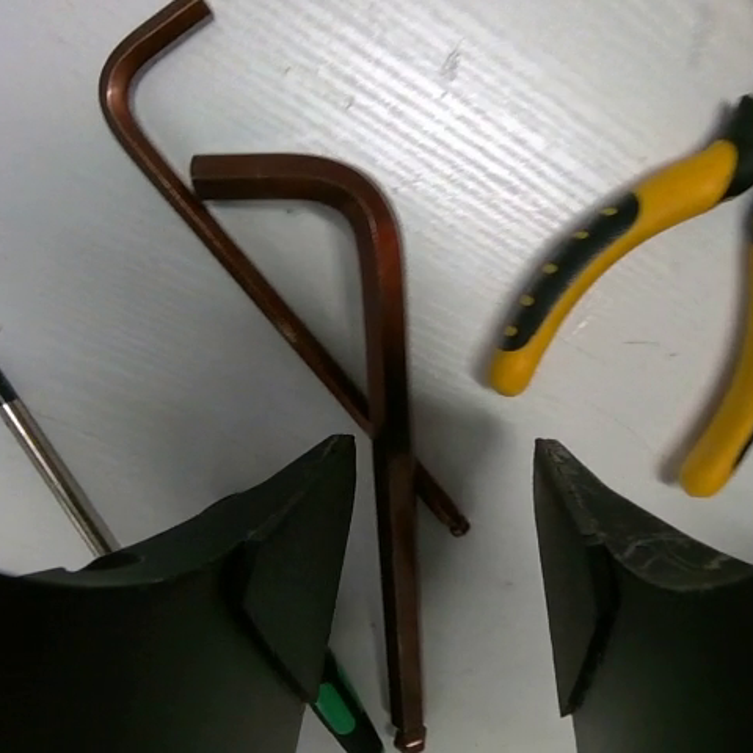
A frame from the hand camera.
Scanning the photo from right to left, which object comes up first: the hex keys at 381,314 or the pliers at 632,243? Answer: The pliers
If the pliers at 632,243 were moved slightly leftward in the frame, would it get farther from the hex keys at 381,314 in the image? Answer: No
